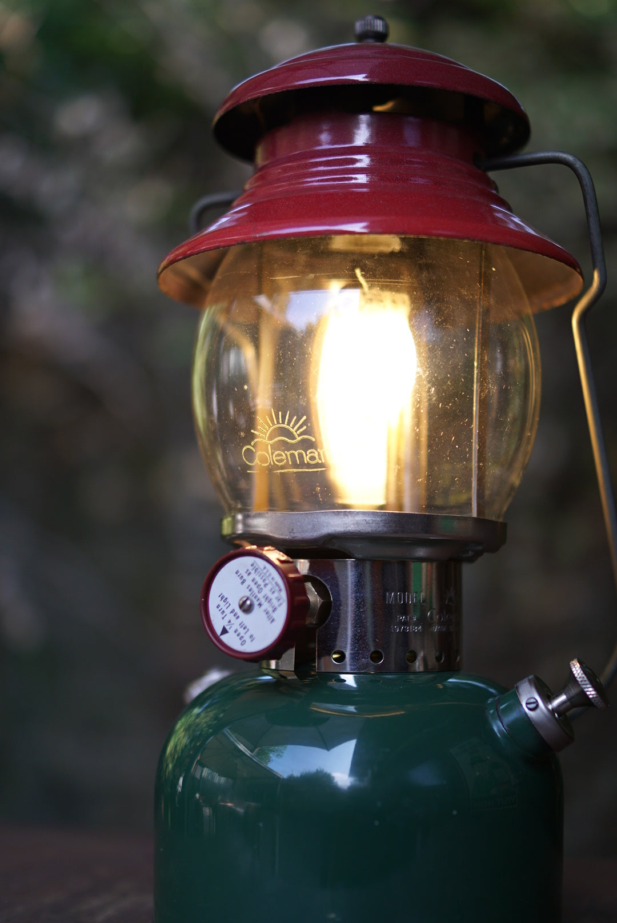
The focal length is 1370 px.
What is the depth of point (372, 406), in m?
0.491
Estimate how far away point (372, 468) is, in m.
0.494
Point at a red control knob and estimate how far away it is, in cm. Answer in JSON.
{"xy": [254, 604], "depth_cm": 47.0}
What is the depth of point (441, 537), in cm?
47.7
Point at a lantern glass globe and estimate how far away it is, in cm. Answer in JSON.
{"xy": [367, 376], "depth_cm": 49.0}
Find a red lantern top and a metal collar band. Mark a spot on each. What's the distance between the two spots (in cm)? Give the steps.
Red lantern top: pixel (373, 161), depth ≈ 48.4 cm
Metal collar band: pixel (368, 534), depth ≈ 47.0 cm
Difference in the image plane ≈ 13.1 cm
Depth difference = 48.4 - 47.0 = 1.4 cm
Distance = √(difference in the image plane² + depth difference²) = √(13.1² + 1.4²) = 13.2 cm
